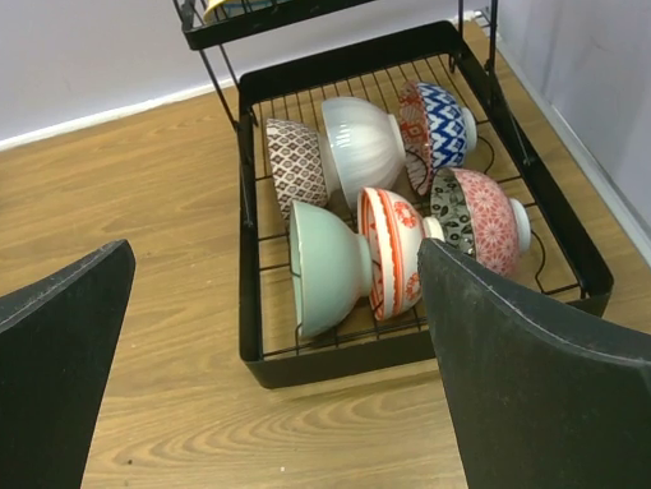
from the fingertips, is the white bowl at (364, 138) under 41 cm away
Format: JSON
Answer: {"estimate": true}
